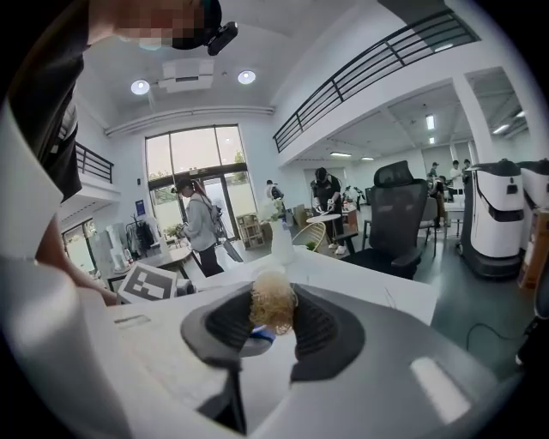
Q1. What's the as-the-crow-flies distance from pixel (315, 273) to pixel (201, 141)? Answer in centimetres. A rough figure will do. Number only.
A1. 517

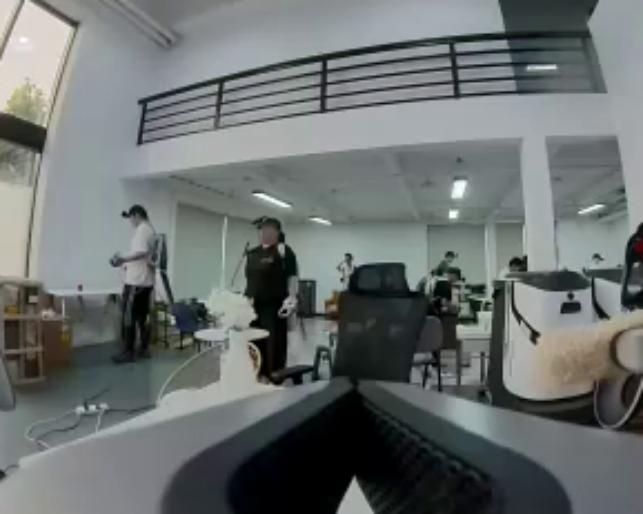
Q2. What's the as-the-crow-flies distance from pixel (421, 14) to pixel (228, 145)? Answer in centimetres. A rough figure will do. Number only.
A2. 282

